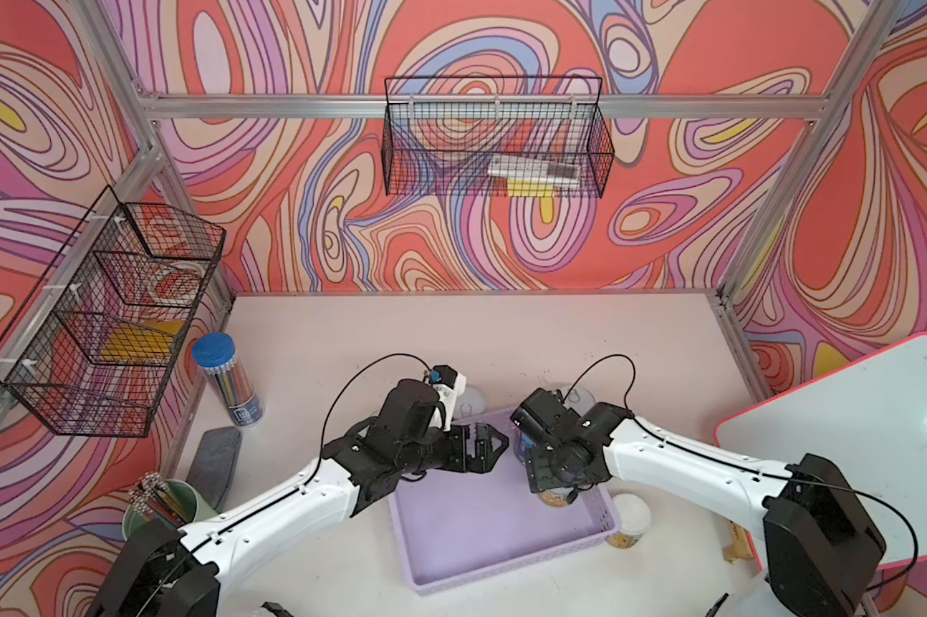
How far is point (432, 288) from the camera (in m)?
1.262
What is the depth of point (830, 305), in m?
0.927
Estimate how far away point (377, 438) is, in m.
0.645
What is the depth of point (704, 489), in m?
0.511
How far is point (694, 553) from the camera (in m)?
0.861
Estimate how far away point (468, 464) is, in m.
0.715
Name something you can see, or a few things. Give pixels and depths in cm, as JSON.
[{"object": "blue lid pencil tube", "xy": [247, 408], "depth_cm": 97.1}]
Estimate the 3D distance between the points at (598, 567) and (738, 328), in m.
0.699
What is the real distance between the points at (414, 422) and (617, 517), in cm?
39.7
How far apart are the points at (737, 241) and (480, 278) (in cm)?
57.5
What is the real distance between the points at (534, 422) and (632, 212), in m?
0.619
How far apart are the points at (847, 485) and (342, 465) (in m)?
0.492
